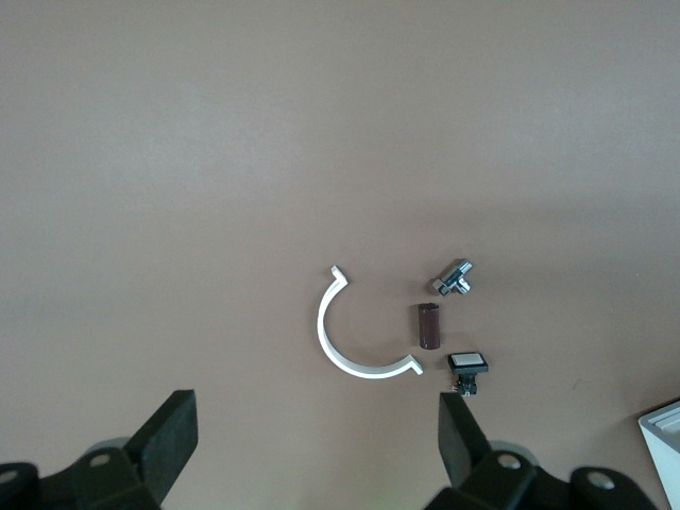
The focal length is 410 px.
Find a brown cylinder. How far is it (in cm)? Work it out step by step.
Position in the image: (428, 310)
Opposite edges: (427, 303), (430, 348)
Size in the image = √((430 - 427)² + (348 - 303)²) = 45 px
True size ≈ 6.5 cm
Distance from the camera = focal length × true size / size in the image = 410 × 6.5 / 45 = 59.2 cm
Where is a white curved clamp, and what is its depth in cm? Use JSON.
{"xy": [369, 372], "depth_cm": 60.2}
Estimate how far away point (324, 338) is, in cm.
58.8
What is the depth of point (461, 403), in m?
0.16
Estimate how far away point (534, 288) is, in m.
0.59
